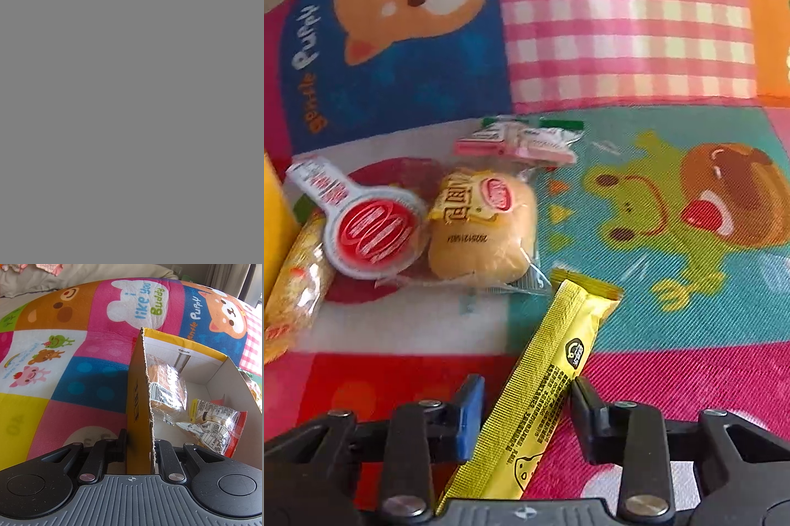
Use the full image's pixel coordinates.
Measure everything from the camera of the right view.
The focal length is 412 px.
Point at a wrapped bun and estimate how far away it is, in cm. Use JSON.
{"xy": [485, 231], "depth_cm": 18.7}
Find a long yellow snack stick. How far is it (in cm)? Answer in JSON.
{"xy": [548, 385], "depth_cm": 13.1}
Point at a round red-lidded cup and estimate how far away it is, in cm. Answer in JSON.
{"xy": [372, 234], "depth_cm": 21.1}
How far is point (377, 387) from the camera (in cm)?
17.8
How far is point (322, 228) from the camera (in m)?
0.217
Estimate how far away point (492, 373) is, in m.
0.180
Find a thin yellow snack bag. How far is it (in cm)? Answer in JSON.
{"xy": [297, 285], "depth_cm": 19.1}
